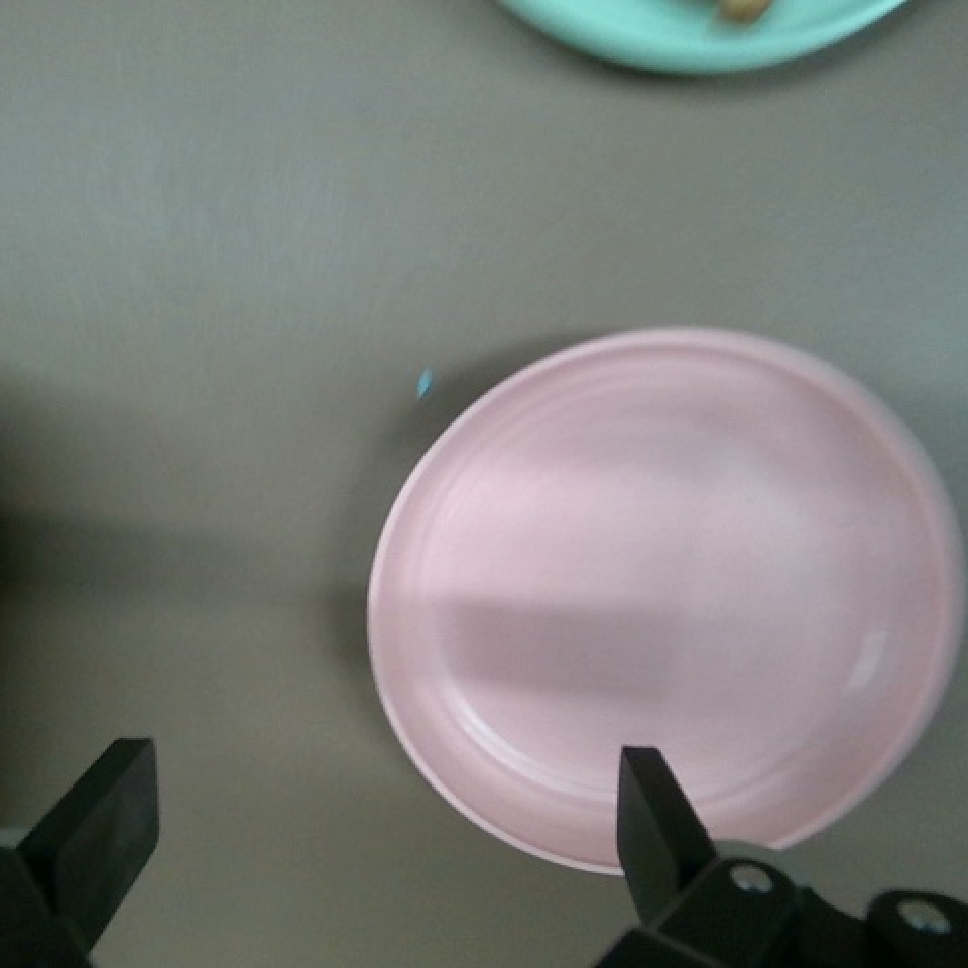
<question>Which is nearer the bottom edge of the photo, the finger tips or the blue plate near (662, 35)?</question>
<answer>the finger tips</answer>
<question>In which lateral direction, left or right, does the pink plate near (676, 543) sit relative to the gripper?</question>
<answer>right</answer>
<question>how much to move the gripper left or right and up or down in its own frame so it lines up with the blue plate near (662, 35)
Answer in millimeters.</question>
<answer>81 millimeters right; 199 millimeters up</answer>
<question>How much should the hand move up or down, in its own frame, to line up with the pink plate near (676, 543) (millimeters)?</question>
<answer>32 millimeters up</answer>
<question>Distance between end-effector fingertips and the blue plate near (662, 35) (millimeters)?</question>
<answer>approximately 236 millimeters</answer>
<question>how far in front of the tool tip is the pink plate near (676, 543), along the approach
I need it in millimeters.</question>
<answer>approximately 131 millimeters</answer>
